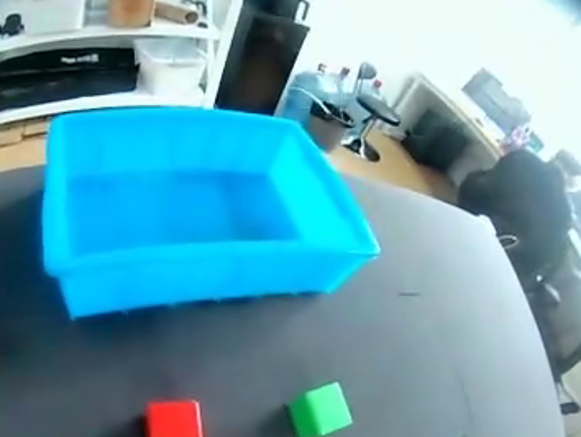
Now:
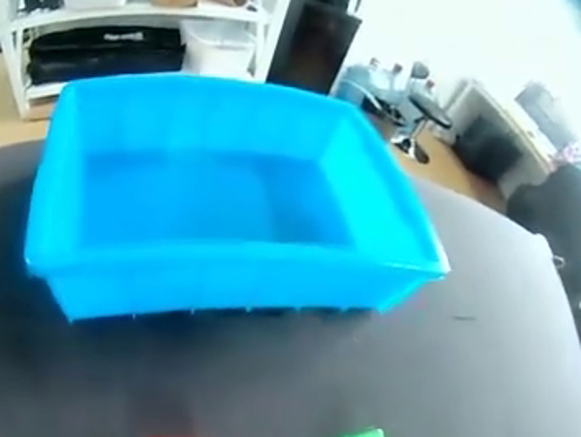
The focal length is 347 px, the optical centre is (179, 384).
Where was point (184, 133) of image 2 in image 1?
[153, 157]
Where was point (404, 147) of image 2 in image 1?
[354, 147]
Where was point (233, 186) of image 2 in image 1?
[197, 200]
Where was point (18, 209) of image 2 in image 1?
[14, 228]
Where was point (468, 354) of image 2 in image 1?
[414, 322]
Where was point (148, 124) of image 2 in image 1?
[123, 150]
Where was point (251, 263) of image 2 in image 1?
[219, 257]
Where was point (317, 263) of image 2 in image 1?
[270, 254]
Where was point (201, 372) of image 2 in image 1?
[184, 351]
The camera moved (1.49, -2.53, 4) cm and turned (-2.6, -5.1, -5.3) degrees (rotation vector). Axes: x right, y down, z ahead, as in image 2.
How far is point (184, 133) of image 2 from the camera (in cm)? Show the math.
Match in image 1: (153, 157)
Lens distortion: too large to triangulate
Estimated depth ≈ 21.7 cm
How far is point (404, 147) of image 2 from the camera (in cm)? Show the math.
Match in image 1: (354, 147)
Lens distortion: too large to triangulate
Estimated depth ≈ 133.6 cm
